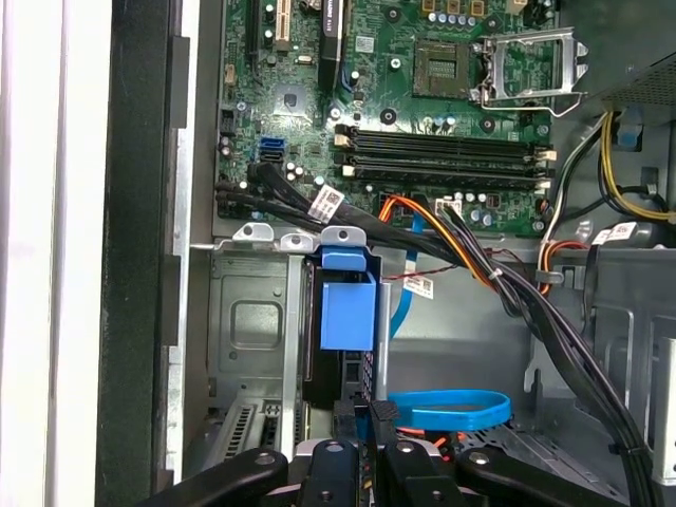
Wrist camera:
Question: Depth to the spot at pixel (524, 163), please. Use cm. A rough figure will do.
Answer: 31 centimeters

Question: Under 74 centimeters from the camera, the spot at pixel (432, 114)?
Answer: yes

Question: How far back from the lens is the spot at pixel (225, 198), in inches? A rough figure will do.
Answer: 11 inches

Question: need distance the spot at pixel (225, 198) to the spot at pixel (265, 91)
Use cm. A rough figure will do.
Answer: 9 centimeters

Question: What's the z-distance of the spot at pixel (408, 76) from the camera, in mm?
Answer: 307 millimeters

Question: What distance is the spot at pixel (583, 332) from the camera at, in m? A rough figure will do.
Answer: 0.25 meters

